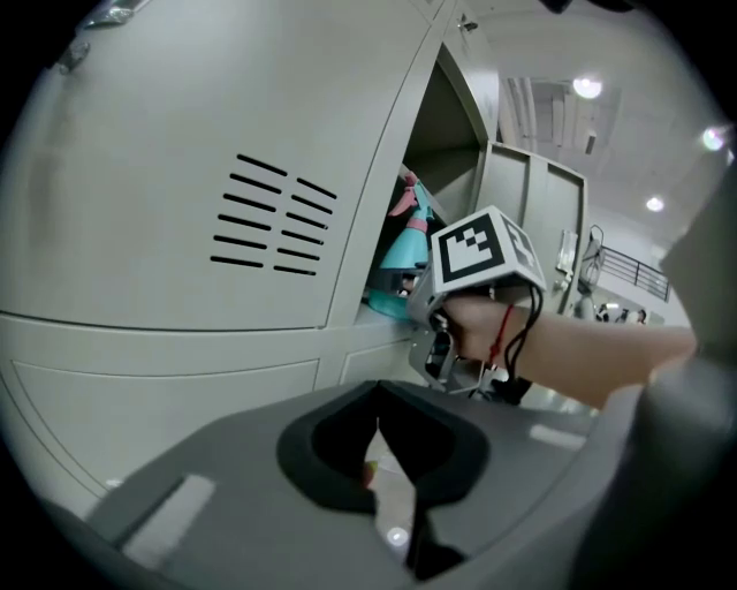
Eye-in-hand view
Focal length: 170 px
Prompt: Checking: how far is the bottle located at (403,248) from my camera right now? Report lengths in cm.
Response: It's 23.6 centimeters away.

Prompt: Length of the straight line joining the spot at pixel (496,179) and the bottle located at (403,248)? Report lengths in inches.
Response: Roughly 11.7 inches.

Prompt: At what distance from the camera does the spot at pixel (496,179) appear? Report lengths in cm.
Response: 28.4 centimeters, roughly.

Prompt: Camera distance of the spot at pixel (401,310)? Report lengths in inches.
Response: About 9.0 inches.

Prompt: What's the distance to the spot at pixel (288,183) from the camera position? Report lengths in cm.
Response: Estimated at 8.5 centimeters.

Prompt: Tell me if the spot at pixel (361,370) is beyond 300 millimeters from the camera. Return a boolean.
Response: false

